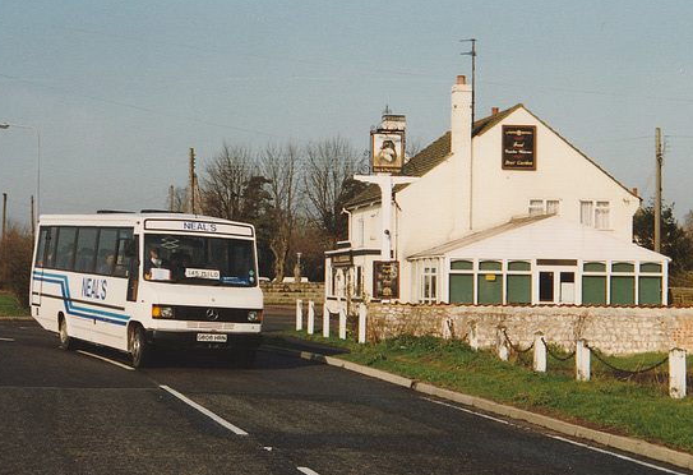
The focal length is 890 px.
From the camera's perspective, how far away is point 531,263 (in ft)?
124

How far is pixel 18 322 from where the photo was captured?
37554mm

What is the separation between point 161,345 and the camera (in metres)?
17.3

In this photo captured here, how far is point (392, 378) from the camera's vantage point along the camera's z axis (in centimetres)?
1768

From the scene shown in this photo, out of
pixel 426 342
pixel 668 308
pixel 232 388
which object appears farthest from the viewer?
pixel 668 308

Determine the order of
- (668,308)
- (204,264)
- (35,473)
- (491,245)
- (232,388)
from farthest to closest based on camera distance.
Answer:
(491,245) > (668,308) > (204,264) > (232,388) > (35,473)

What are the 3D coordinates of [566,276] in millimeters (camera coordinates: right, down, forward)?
(9381, 1664, 38131)

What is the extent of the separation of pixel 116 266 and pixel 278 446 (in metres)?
9.94

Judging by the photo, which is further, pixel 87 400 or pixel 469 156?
pixel 469 156

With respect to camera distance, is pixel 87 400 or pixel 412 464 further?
pixel 87 400

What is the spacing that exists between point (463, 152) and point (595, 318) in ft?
52.7

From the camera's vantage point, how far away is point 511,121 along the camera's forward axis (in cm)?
4317

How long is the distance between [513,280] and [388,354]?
55.3 ft

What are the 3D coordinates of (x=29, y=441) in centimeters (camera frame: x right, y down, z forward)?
(-341, 219, 959)

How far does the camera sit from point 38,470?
323 inches

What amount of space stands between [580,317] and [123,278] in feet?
51.5

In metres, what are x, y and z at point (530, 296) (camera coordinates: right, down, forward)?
(7.81, 2.52, 37.90)

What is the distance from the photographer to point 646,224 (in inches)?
2417

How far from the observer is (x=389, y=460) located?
30.7ft

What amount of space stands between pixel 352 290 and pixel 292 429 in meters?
31.9

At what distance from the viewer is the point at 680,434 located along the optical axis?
1078 cm

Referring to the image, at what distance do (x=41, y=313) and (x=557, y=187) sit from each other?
27.6 m

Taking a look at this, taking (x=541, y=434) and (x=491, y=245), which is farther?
(x=491, y=245)
